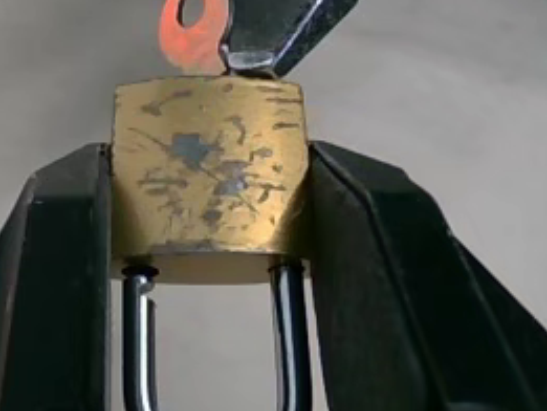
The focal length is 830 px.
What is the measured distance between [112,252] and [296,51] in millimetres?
34

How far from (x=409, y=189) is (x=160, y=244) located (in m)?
0.028

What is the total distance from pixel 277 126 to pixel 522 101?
18.8cm

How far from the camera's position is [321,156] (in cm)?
10.2

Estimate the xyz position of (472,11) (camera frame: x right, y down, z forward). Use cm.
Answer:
(6.9, -6.9, 29.9)

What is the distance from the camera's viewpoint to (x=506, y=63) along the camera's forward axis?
0.929 feet

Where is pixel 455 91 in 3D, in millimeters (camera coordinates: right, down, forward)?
(55, -36, 263)

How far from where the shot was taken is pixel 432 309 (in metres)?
0.073

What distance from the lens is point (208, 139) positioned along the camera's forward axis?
99 mm

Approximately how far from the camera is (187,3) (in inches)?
4.36

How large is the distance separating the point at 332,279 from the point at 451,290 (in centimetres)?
1.9

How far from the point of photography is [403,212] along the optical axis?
84 millimetres

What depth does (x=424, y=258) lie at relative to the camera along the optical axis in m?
0.078

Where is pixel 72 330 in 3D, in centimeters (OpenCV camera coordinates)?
(-1.7, 1.0, 6.9)

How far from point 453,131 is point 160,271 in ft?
0.545

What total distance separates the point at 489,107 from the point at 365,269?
19.5cm

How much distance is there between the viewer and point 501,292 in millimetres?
78

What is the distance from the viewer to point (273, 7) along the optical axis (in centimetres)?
10.5
